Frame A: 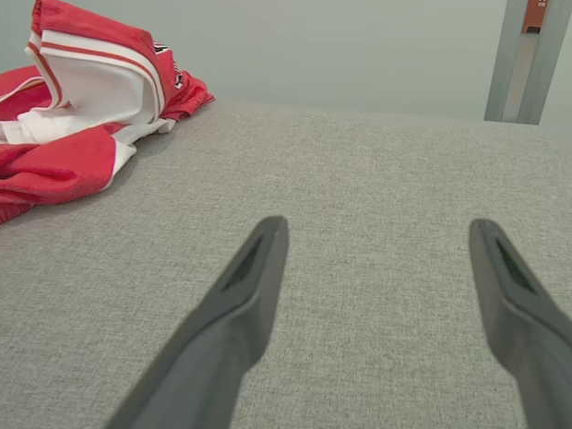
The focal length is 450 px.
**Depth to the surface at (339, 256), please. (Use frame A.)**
0.269 metres

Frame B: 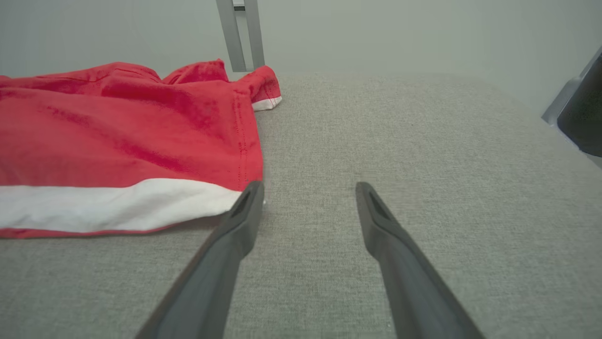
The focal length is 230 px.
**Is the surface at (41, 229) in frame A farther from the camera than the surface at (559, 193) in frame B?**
Yep

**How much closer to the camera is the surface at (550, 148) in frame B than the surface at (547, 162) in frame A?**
0.126 metres

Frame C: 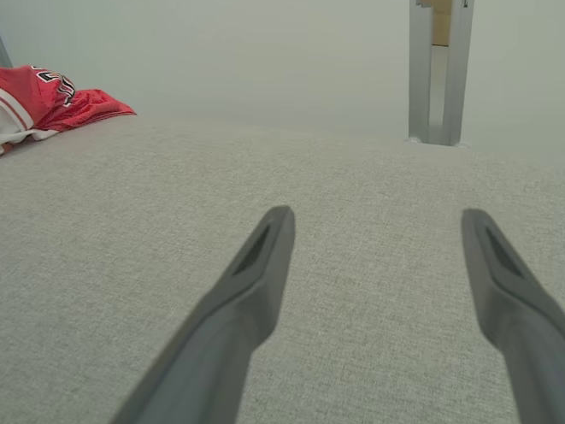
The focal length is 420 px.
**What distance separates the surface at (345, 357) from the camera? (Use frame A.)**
0.215 metres

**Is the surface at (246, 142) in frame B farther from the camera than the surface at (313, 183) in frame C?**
Nope

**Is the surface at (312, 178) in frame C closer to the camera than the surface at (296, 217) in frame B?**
Nope

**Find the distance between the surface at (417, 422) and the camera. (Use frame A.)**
0.187 metres

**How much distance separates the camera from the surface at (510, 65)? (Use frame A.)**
0.681 metres

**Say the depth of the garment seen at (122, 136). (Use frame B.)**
0.187 metres

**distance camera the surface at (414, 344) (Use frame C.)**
0.224 metres

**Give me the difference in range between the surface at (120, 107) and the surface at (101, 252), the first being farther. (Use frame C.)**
0.353 metres

